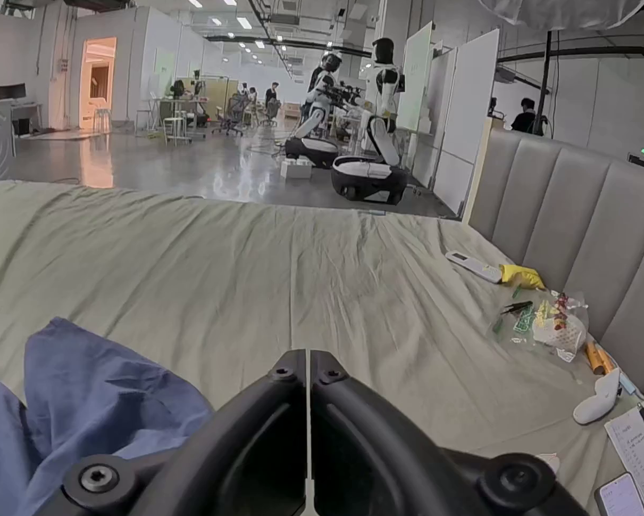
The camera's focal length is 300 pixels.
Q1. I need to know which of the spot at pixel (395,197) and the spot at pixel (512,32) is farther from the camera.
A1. The spot at pixel (512,32)

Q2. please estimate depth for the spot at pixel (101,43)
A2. 4.34 meters

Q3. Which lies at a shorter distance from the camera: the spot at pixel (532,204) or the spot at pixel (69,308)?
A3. The spot at pixel (69,308)

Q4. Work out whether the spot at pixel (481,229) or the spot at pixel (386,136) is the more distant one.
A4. The spot at pixel (386,136)

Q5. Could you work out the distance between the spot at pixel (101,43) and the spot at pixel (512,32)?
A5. 10.05 meters

